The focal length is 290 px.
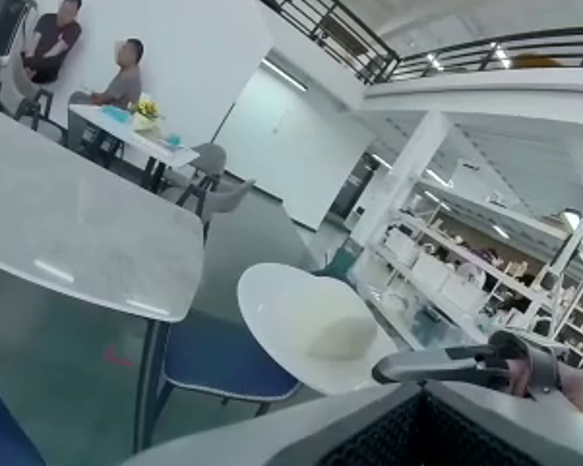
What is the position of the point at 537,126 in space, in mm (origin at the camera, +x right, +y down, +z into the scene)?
(1868, -909, 1671)

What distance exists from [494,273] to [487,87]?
184.1 centimetres

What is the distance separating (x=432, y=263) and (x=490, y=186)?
865 millimetres

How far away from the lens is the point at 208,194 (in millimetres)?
1953

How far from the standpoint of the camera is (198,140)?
342.1 cm

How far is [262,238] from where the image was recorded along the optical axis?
4193mm

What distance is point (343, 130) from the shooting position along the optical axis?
618.2 cm

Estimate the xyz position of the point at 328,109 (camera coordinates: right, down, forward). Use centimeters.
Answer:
(64.9, -262.4, 601.2)

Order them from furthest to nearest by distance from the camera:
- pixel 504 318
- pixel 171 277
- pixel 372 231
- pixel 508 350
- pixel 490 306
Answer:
pixel 372 231
pixel 490 306
pixel 504 318
pixel 171 277
pixel 508 350

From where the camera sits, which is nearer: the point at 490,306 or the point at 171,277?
the point at 171,277

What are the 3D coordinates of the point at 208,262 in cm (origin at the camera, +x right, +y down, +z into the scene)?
(-75.7, 25.7, 280.8)

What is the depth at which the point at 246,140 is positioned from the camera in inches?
237.59

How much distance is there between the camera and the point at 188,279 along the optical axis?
71.7cm

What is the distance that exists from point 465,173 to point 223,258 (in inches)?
95.87

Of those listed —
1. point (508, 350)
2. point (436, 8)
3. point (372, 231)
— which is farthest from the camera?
point (436, 8)

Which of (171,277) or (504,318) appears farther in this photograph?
(504,318)

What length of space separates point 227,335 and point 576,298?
7.136ft

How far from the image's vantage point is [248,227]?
4327mm

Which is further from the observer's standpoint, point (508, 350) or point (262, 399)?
point (262, 399)

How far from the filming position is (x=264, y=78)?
570.1 centimetres

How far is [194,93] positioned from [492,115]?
122.00 inches

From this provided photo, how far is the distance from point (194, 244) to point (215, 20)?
3208mm

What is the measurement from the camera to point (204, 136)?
3.427m
